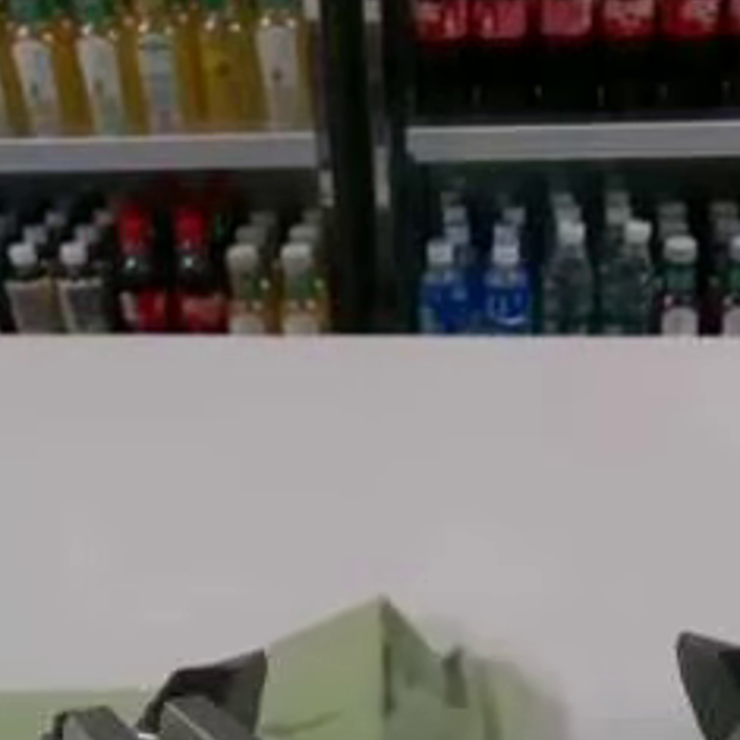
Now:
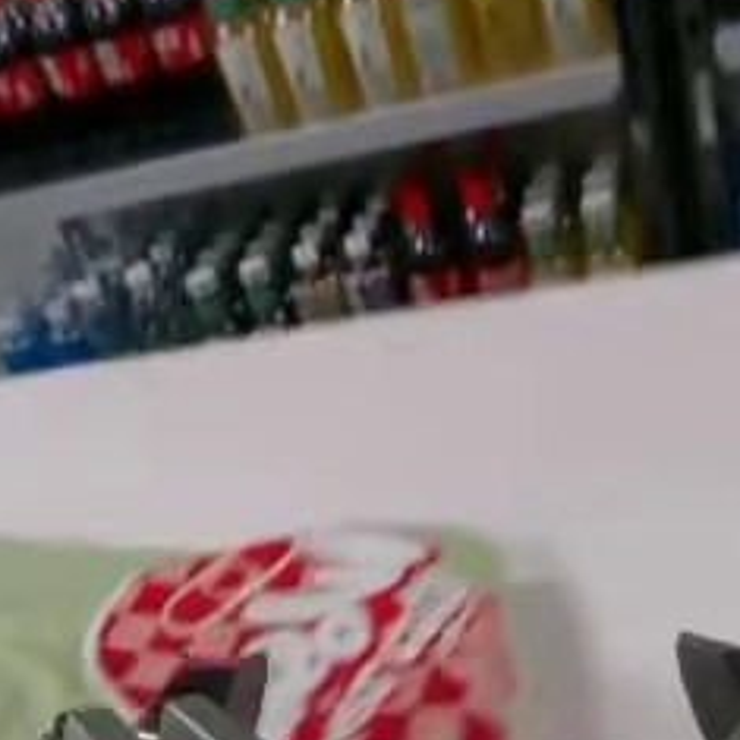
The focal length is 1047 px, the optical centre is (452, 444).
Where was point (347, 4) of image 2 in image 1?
[87, 35]
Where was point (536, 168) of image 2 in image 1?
[250, 213]
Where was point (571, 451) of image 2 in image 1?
[55, 463]
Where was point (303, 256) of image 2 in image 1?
[21, 254]
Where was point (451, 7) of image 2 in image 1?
[182, 58]
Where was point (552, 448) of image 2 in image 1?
[42, 459]
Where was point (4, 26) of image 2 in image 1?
out of view
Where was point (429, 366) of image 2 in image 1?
out of view
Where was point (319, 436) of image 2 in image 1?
out of view
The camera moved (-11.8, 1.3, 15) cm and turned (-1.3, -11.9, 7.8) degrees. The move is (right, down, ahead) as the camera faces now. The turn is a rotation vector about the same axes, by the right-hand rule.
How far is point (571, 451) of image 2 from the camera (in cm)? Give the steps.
Match in image 1: (55, 463)
Lens distortion: small
Corrected for the turn = (55, 463) rotated by (1.3, 11.9, -7.8) degrees = (292, 475)
Shift in x = 292 - 571 = -279 px
Pixels from centre = 292 - 452 = -160 px
Depth = (focal length × move right - pixels from centre × move ahead) / shift = (1047 × (-11.8) - (-160) × 15) / (-279) = (-12354.6 - (-2400)) / (-279) = -9954.6 / (-279) = 35.7 cm
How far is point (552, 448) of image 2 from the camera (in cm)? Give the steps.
Match in image 1: (42, 459)
Lens distortion: small
Corrected for the turn = (42, 459) rotated by (1.3, 11.9, -7.8) degrees = (280, 473)
Shift in x = 280 - 552 = -272 px
Pixels from centre = 280 - 452 = -172 px
Depth = (focal length × move right - pixels from centre × move ahead) / shift = (1047 × (-11.8) - (-172) × 15) / (-272) = (-12354.6 - (-2580)) / (-272) = -9774.6 / (-272) = 35.9 cm
